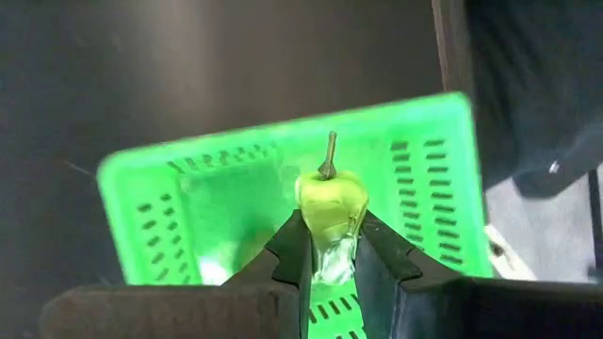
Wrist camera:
Q: From the camera's point of view, is pixel (262, 64) or pixel (575, 92) farther away?
A: Pixel (575, 92).
Q: Let me know the depth of pixel (518, 115).
A: ~28.3 centimetres.
Q: From the camera, how far is pixel (184, 84)?
A: ~15.5 centimetres.
